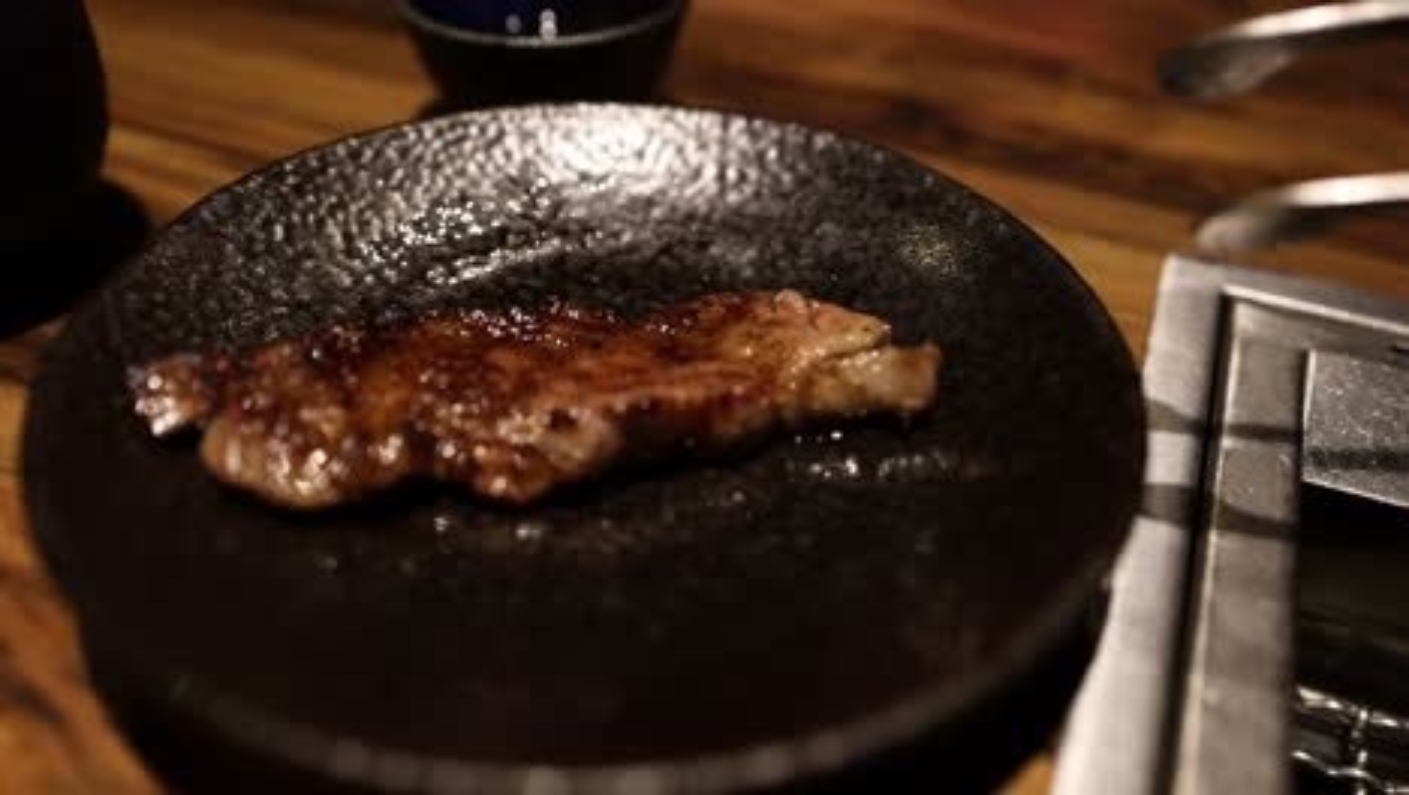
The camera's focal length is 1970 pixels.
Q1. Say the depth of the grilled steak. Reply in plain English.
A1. About 12.9 in from the camera.

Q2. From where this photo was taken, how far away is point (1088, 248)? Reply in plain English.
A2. It's roughly 16.3 in from the lens.

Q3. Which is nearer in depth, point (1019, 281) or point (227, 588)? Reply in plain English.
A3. Looks like point (227, 588).

